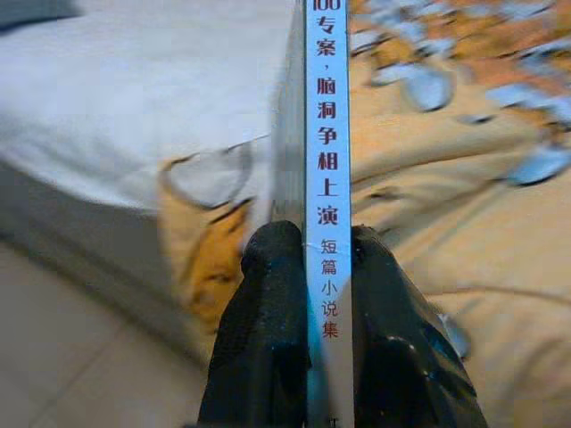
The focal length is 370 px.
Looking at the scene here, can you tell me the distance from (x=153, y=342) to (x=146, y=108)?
601mm

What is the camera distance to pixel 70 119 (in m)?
0.583

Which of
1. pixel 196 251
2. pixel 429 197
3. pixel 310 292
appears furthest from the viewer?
pixel 196 251

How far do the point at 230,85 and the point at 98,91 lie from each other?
0.769 feet

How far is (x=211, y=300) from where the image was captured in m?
0.390

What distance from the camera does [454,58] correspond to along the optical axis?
0.595m

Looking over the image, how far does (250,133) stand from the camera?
19.83 inches

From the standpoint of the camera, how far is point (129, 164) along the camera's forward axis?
50.5 centimetres

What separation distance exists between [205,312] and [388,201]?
0.227 metres

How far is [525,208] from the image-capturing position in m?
0.365

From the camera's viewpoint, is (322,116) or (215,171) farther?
(215,171)

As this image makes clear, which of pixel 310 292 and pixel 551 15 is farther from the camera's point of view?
pixel 551 15

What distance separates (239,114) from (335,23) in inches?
18.72

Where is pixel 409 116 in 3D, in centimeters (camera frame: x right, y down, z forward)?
(13.0, -10.6, 39.3)

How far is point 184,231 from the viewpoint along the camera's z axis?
42.9 centimetres

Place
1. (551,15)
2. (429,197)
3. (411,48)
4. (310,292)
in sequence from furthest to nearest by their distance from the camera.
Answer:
(551,15) > (411,48) > (429,197) > (310,292)

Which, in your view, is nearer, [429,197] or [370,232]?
[370,232]

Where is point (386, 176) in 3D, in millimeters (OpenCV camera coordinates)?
(91, -36, 341)

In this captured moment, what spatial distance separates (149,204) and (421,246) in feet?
1.108

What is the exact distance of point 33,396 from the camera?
848 millimetres

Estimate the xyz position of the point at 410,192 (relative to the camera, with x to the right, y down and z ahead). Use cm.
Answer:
(11.3, -2.1, 34.1)

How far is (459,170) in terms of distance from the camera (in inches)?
13.86

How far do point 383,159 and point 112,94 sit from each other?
49.9 centimetres
